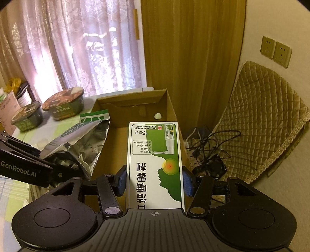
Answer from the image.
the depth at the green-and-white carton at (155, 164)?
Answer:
121 millimeters.
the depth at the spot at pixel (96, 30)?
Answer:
1020 millimeters.
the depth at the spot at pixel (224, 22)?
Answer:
456 millimeters.
